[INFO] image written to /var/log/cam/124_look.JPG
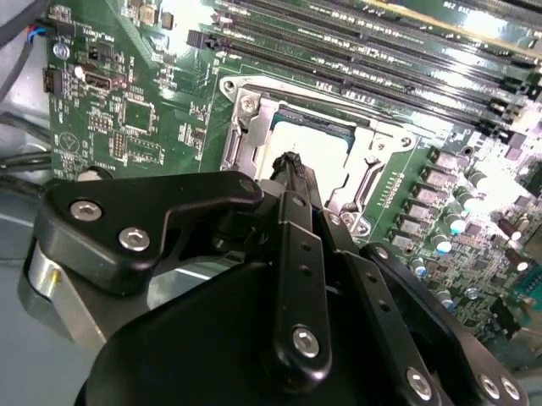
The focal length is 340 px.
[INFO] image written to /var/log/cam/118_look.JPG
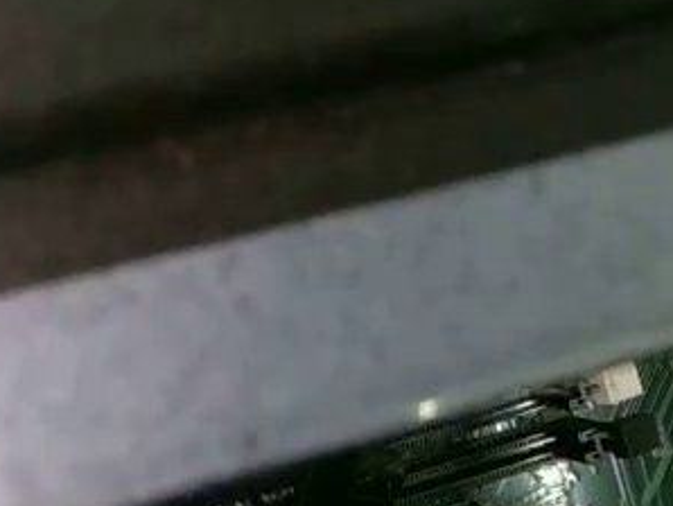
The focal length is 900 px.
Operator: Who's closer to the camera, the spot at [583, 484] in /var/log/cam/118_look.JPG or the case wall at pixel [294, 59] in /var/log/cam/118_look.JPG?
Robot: the case wall at pixel [294, 59] in /var/log/cam/118_look.JPG
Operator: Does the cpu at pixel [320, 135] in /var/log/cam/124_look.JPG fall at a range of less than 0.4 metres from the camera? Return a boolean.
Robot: true
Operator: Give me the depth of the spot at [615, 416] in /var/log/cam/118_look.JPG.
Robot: 0.176 metres
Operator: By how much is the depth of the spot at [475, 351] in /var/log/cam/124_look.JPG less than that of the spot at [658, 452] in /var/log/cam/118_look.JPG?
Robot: 0.100 metres
